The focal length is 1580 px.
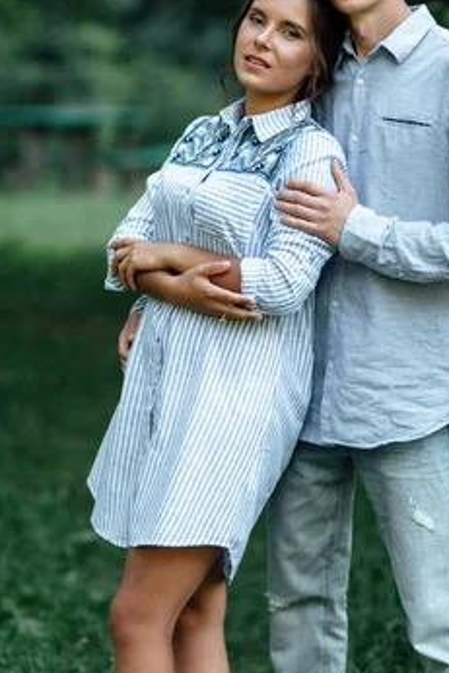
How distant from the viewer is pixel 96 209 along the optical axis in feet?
72.8

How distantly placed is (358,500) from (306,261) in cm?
354

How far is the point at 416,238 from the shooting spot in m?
3.31

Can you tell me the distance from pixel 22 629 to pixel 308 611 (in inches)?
58.9

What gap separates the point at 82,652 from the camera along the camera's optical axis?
16.4 ft

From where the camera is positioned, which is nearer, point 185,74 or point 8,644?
point 8,644

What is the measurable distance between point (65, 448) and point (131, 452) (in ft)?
12.5

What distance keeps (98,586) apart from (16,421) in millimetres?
2120

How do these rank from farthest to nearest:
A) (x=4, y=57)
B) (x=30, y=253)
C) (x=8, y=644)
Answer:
(x=4, y=57) → (x=30, y=253) → (x=8, y=644)

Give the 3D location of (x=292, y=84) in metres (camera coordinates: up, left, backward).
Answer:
(0.55, -0.15, -3.49)

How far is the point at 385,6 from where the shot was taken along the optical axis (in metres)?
3.44

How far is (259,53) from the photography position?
136 inches

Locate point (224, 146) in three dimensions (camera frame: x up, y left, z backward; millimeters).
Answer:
(423, 0, -3555)

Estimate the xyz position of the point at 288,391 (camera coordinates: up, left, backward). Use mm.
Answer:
(-122, -142, -3493)

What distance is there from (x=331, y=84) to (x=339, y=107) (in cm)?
7

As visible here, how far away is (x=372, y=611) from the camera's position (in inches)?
200

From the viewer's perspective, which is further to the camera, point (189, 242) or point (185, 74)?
point (185, 74)

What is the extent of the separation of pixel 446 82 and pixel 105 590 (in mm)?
2777

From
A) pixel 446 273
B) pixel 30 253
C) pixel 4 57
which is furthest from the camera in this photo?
pixel 4 57

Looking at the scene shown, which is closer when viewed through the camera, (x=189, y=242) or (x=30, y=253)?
(x=189, y=242)

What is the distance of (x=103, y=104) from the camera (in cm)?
3274

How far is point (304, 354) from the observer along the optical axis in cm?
352

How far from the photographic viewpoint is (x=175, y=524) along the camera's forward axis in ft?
11.1
